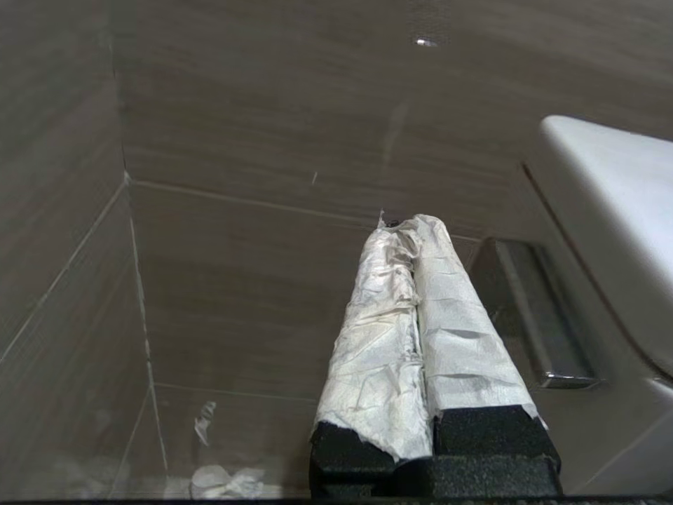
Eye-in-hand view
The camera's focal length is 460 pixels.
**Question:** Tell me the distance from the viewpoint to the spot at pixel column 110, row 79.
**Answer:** It's 13.6 in away.

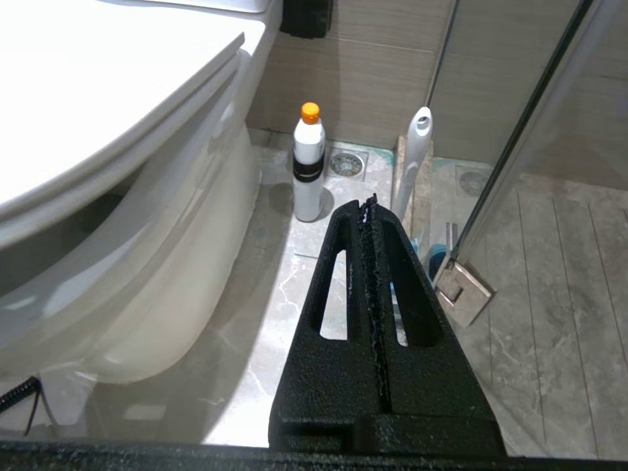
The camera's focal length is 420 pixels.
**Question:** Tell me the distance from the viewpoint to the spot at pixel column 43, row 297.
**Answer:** It's 13.6 in away.

